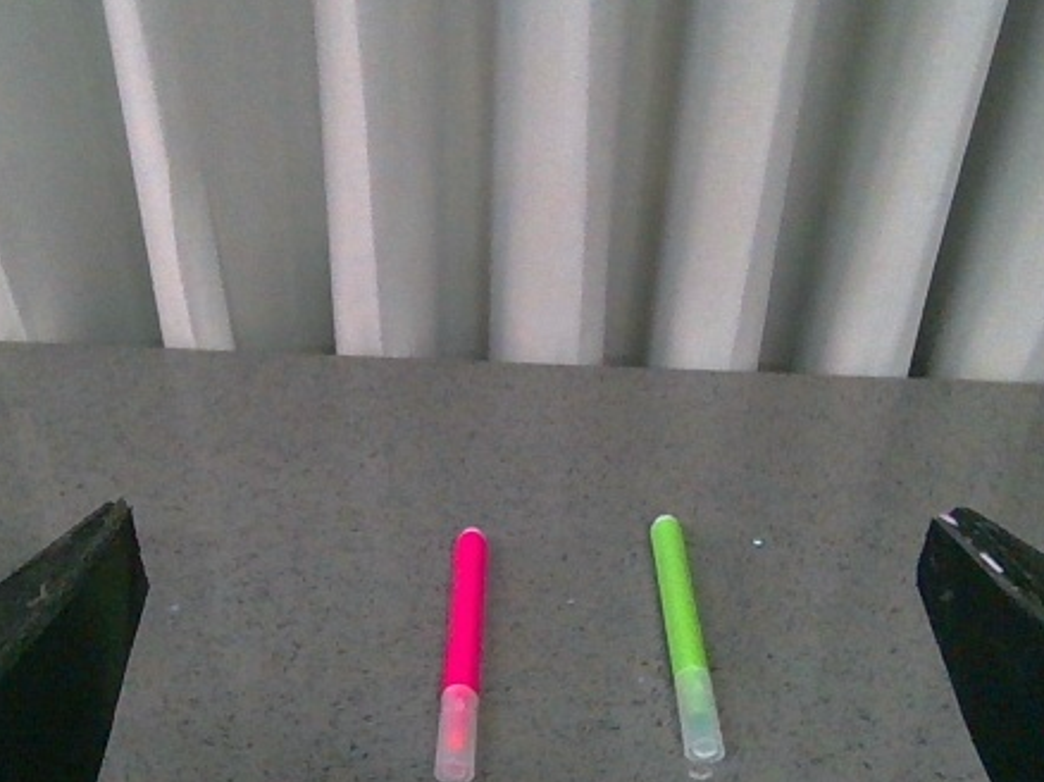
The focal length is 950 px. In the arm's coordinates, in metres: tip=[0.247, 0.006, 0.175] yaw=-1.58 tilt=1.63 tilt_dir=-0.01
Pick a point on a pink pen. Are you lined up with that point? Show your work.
Pink pen: at (461, 649)
Spot straight below the gripper: below the image
Error right in the image ≈ -0.005 m
Error up in the image ≈ 0.227 m
Image right, in the arm's axes = (cos(yaw), sin(yaw)) = (cos(-1.58), sin(-1.58)) = (-0.009, -1.000)
Image up, in the arm's axes = (-sin(yaw), cos(yaw)) = (1.000, -0.009)
Move = error right × image right + error up × image up = -0.005 × (-0.009, -1.000) + 0.227 × (1.000, -0.009) = (0.227, 0.003) m
Target = tip + move = (0.247, 0.006) + (0.227, 0.003) = (0.474, 0.009) m
Distance to move = √(0.227² + 0.003²) = 0.227 m
Lined up (within 0.02 m)? 0.227 ≥ 0.02, so no
